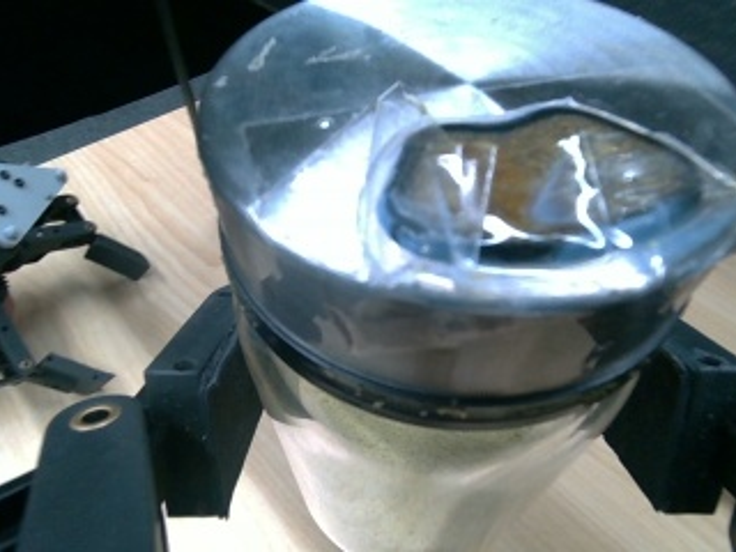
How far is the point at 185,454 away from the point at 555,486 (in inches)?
10.59

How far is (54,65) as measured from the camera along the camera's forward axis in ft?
4.13

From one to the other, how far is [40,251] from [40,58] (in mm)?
1193

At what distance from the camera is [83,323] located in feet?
1.19

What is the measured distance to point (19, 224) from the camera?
0.26m

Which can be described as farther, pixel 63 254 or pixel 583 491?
pixel 63 254

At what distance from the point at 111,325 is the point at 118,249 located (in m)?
0.06

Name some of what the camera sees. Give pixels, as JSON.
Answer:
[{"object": "shiny metal lid", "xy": [472, 182]}]

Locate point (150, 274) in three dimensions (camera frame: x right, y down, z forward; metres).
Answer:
(-0.169, -0.001, 0.389)

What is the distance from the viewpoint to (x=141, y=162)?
0.48 m

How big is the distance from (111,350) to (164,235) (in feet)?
0.36

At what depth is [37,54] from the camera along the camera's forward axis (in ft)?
4.00

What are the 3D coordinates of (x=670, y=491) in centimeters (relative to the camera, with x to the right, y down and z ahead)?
(4.7, 3.3, 7.7)

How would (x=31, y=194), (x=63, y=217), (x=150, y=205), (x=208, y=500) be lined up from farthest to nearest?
(x=150, y=205) → (x=63, y=217) → (x=31, y=194) → (x=208, y=500)

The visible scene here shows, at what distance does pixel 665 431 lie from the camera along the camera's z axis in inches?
2.97

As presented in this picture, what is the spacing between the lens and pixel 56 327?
358 mm

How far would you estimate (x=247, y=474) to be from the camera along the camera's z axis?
292 millimetres

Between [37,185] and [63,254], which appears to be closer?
[37,185]
